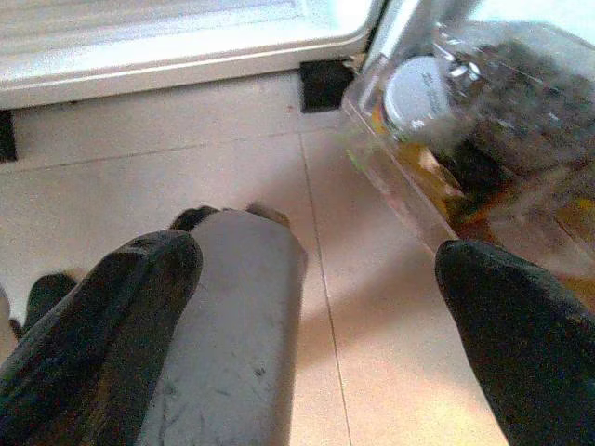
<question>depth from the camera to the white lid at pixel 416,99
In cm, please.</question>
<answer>31.0 cm</answer>
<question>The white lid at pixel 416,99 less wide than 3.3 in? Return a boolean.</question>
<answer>true</answer>
